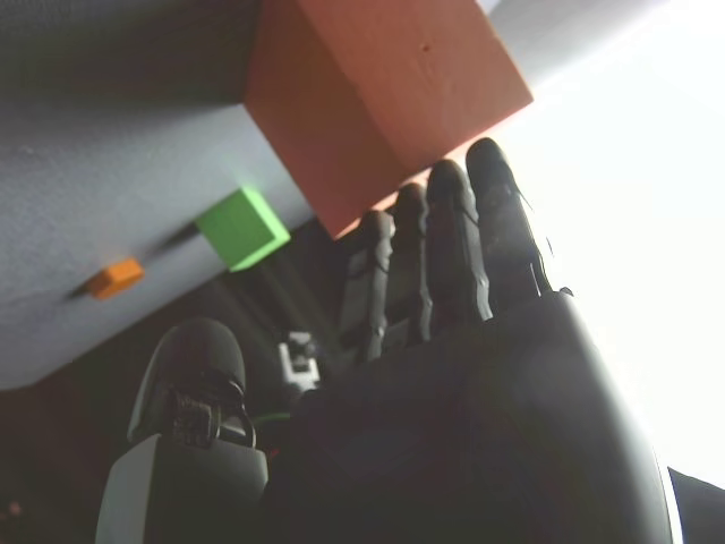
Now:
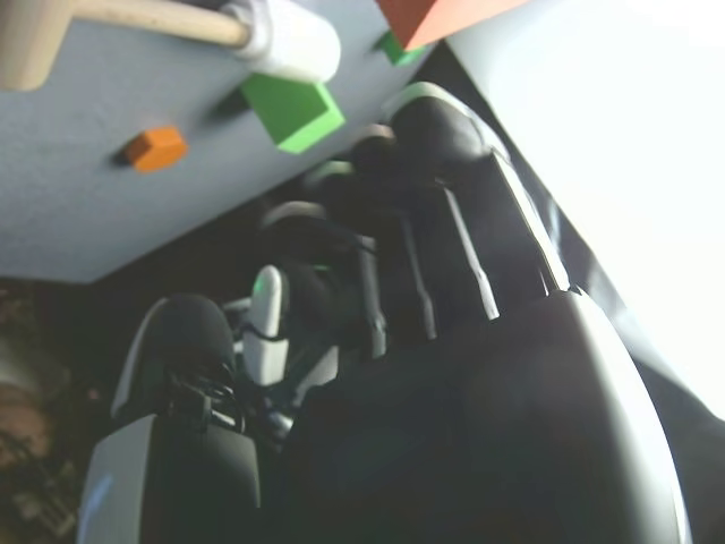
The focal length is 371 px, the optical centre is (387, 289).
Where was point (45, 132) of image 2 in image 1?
[18, 291]
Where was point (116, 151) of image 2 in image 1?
[77, 287]
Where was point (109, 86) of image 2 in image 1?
[79, 251]
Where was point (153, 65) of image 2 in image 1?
[119, 228]
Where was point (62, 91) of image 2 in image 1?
[39, 264]
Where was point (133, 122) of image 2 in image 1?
[96, 266]
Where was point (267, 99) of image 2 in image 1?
[219, 231]
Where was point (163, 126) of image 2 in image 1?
[122, 260]
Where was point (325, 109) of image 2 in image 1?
[272, 238]
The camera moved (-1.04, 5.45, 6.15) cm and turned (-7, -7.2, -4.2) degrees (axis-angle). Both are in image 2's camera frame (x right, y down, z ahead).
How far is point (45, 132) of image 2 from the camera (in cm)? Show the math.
Same point in image 1: (18, 291)
Lens distortion: too large to triangulate
Depth by eye ≈ 25.1 cm
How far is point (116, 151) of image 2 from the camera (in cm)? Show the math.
Same point in image 1: (77, 287)
Lens distortion: small
Without the rotation = (77, 287) rotated by (7, 7.2, 4.2) degrees = (149, 224)
Disparity in y = 224 − 151 = 73 px
Pixels from centre = 224 − 289 = -65 px
Depth = (focal length × move down − pixels from centre × move ahead) / disparity = (371 × 5.45 − (-65) × 6.15) / 73 = (2021.95 − (-399.75)) / 73 = 2421.7 / 73 = 33.2 cm
